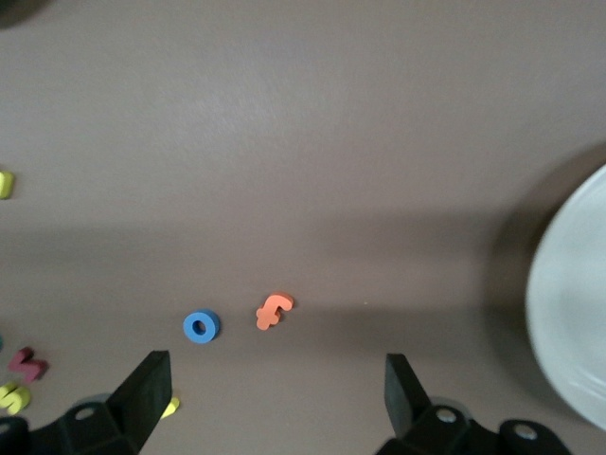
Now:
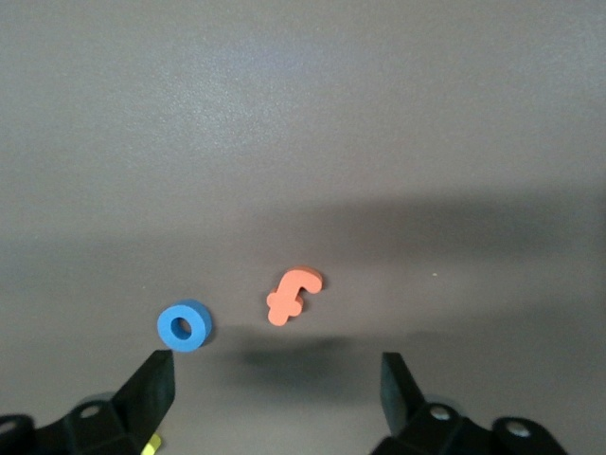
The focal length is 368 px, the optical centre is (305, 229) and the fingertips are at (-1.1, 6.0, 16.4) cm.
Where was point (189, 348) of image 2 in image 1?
[204, 341]
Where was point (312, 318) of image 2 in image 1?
[286, 327]
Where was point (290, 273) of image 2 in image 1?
[271, 297]
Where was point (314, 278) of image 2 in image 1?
[287, 301]
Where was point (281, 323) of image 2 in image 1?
[265, 328]
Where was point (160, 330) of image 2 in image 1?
[185, 328]
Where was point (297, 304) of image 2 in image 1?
[276, 316]
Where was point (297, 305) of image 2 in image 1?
[276, 317]
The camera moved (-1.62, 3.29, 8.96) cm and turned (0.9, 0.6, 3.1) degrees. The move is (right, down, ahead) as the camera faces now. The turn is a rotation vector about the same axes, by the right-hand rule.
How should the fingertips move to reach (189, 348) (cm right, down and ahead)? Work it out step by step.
Same point in image 1: (204, 341)
Lens distortion: small
Without the rotation = (204, 341) rotated by (-0.9, -0.6, -3.1) degrees = (206, 353)
Shift in x = 206 − 189 = 17 px
Pixels from centre = 206 − 305 = -99 px
Depth = (focal length × move right − pixels from centre × move ahead) ÷ shift = (368 × (-1.62) − (-99) × 8.96) ÷ 17 = (-596.16 − (-887.04)) ÷ 17 = 290.88 ÷ 17 = 17.1 cm
Right of the camera = (x − centre x) × depth ÷ focal length = (189 − 305) × 17.1 ÷ 368 = -5.4 cm
Down from the camera = (y − centre y) × depth ÷ focal length = (348 − 229) × 17.1 ÷ 368 = 5.5 cm
Offset = (right, down, depth) − fingertips = (-5.4, 5.5, 17.1) − (-1.1, 6.0, 16.4) = (-4.3, -0.5, 0.7) cm
Between the fingers? maybe
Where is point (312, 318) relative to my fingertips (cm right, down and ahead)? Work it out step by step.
Same point in image 1: (286, 327)
Lens distortion: small
Without the rotation = (286, 327) rotated by (-0.9, -0.6, -3.1) degrees = (288, 334)
Shift in x = 288 − 312 = -24 px
Pixels from centre = 288 − 305 = -17 px
Depth = (focal length × move right − pixels from centre × move ahead) ÷ shift = (368 × (-1.62) − (-17) × 8.96) ÷ (-24) = (-596.16 − (-152.32)) ÷ (-24) = -443.84 ÷ (-24) = 18.5 cm
Right of the camera = (x − centre x) × depth ÷ focal length = (312 − 305) × 18.5 ÷ 368 = 0.4 cm
Down from the camera = (y − centre y) × depth ÷ focal length = (318 − 229) × 18.5 ÷ 368 = 4.5 cm
Offset = (right, down, depth) − fingertips = (0.4, 4.5, 18.5) − (-1.1, 6.0, 16.4) = (1.5, -1.5, 2.1) cm
Between the fingers? no
